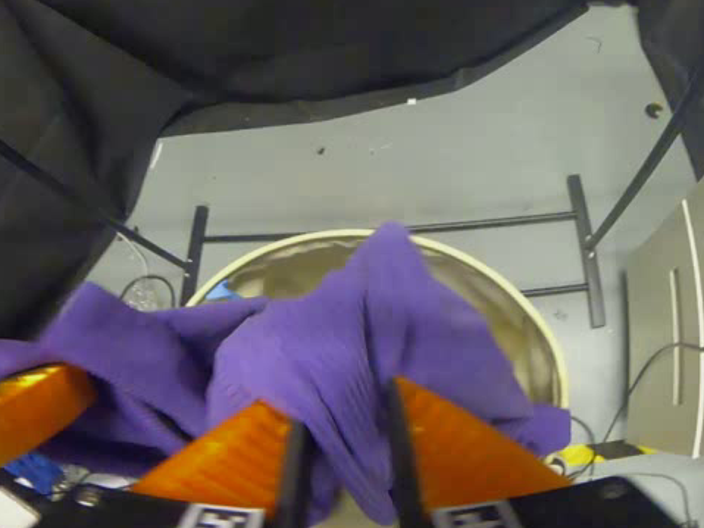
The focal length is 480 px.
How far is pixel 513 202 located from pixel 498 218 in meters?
0.052

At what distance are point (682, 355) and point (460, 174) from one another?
651 mm

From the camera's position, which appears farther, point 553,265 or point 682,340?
point 553,265

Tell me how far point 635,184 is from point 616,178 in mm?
374

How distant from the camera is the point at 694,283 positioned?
456 mm

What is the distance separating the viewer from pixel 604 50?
97.0 centimetres

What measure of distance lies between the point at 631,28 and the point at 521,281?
85.7 centimetres

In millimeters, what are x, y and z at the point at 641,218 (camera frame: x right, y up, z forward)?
(571, 74, 805)

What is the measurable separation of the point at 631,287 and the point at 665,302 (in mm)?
159

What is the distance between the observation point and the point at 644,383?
59.8cm

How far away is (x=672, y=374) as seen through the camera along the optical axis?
1.640ft

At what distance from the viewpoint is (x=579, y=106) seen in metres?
0.949

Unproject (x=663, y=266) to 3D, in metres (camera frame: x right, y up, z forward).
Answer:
(0.430, -0.028, 0.557)

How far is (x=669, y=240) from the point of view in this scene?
1.765 feet

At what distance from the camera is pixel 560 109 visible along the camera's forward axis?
3.158 ft

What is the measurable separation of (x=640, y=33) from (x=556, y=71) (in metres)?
0.304

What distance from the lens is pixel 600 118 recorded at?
0.918 metres

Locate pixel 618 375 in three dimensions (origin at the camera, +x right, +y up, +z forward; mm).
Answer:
(462, -248, 726)

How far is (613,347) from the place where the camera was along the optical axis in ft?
2.446
